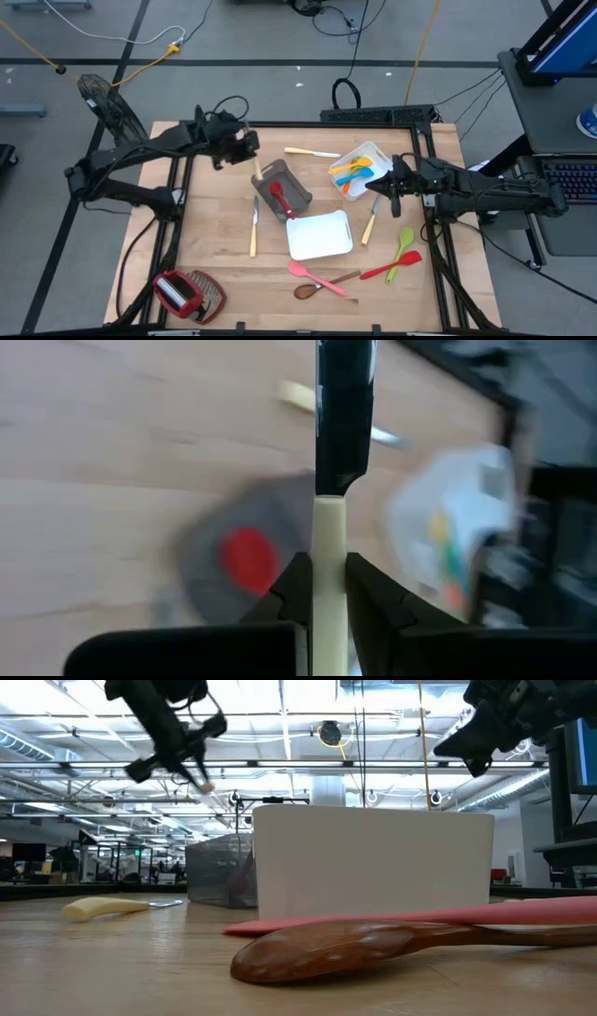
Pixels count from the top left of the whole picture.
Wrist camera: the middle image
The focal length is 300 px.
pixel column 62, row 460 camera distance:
0.203 metres
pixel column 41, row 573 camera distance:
0.204 metres
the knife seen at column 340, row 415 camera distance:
0.089 metres
